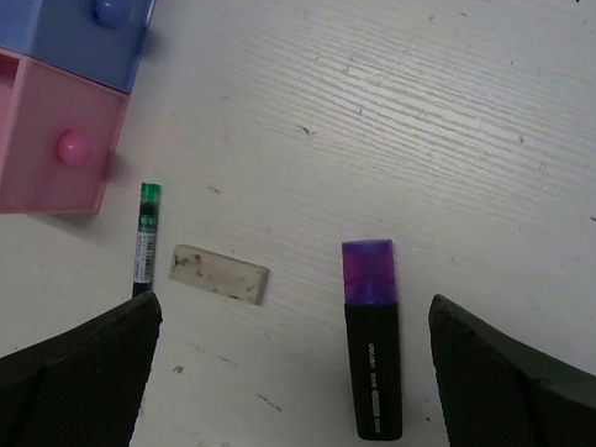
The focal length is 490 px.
Identify the one nearer the gripper fingertips: the purple-capped black marker located at [369, 275] or the green pen located at [149, 192]. Use a full sentence.
Between the purple-capped black marker located at [369, 275] and the green pen located at [149, 192], the end effector is closest to the purple-capped black marker.
